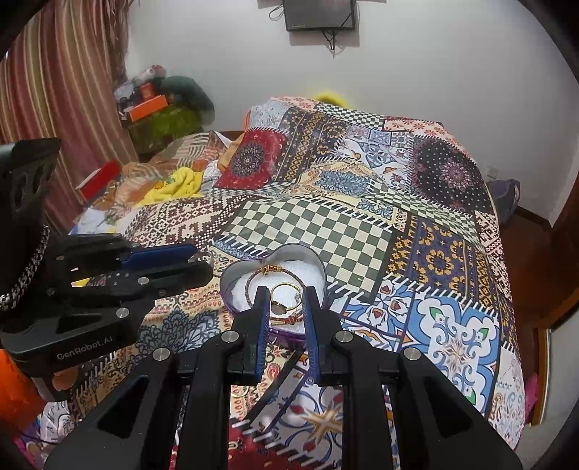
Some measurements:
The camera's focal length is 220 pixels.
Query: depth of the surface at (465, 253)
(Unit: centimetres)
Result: 23.6 centimetres
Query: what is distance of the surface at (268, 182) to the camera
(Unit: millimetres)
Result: 553 millimetres
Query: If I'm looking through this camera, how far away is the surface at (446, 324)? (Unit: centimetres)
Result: 17.1 centimetres
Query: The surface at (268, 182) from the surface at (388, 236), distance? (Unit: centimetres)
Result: 36.6 centimetres
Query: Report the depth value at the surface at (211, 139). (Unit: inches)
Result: 38.2 inches
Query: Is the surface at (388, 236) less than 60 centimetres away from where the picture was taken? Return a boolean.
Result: True
